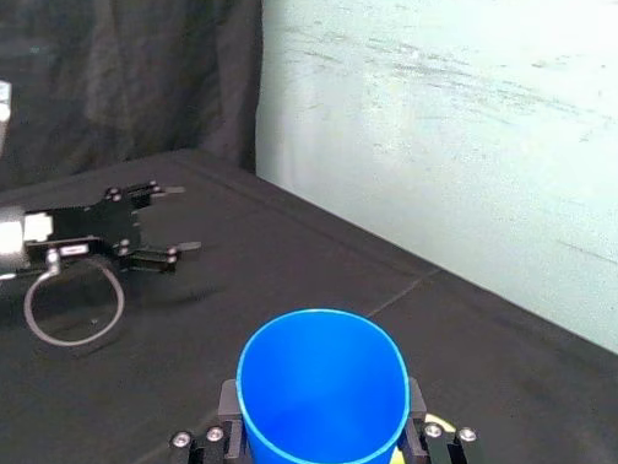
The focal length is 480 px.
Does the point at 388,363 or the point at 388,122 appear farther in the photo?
the point at 388,122

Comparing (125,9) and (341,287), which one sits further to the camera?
(125,9)

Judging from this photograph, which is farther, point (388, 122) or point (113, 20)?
point (388, 122)

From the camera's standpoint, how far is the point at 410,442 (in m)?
0.155

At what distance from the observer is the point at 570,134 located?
67.6 cm

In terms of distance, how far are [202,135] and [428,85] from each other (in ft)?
1.426

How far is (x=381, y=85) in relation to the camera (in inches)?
35.67

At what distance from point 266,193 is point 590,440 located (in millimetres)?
531

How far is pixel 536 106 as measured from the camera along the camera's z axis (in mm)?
700

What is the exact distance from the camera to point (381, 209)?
3.284 ft

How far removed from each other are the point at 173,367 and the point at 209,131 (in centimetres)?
62.6

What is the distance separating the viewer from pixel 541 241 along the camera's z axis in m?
0.754

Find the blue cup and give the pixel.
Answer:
(323, 400)

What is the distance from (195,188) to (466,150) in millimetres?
447

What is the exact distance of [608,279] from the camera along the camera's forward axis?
2.273 ft

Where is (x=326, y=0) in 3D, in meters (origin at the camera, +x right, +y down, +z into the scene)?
(0.033, -0.446, 0.947)

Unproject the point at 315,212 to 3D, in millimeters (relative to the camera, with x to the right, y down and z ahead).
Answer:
(9, -27, 705)

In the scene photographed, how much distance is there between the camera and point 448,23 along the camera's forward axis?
2.528 ft
